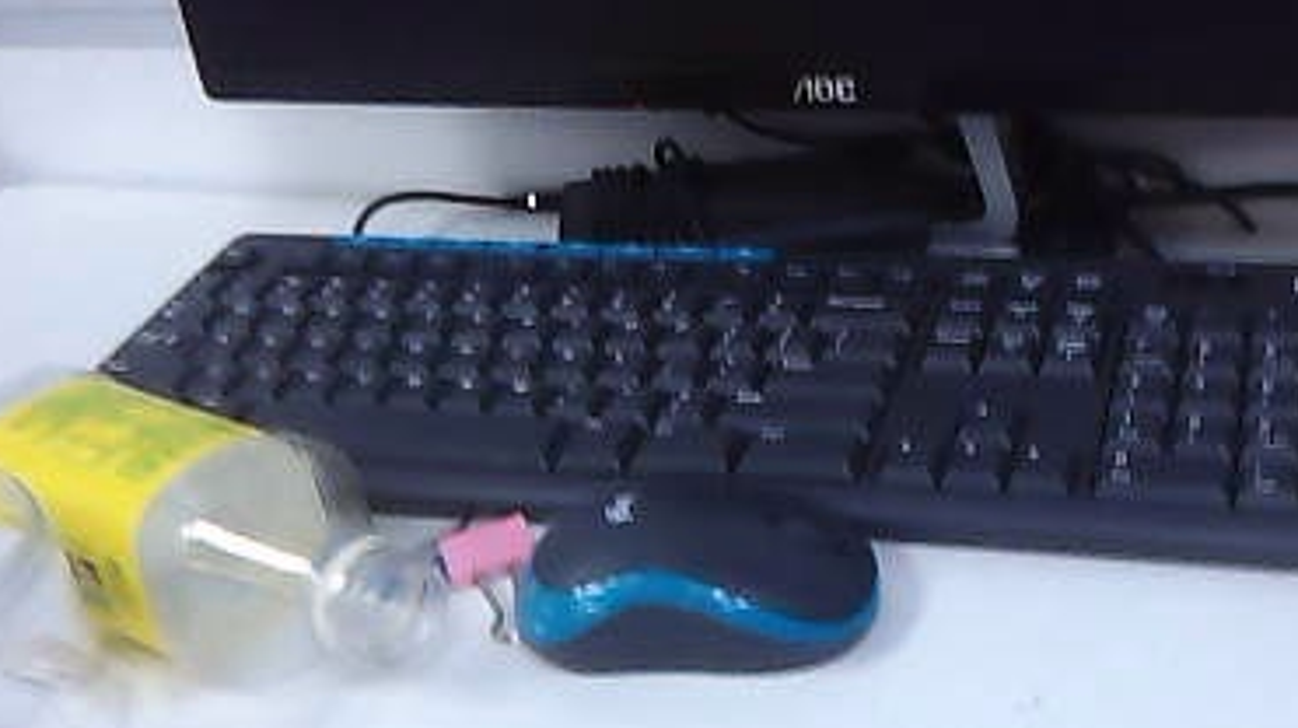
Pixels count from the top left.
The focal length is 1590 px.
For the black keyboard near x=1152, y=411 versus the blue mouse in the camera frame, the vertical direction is up.
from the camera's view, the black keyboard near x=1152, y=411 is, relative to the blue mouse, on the right.
